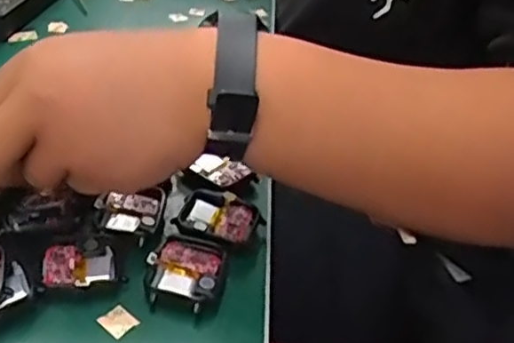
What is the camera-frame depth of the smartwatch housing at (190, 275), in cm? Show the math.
Edge pixels: (145, 275), (226, 275)
Actual span across the line of sight ≈ 4.2 cm
Apparent span = 226 − 145 = 81 px
Focal length ≈ 670 px
Depth = focal length × actual span ÷ apparent span = 670 × 4.2 ÷ 81 = 34.7 cm
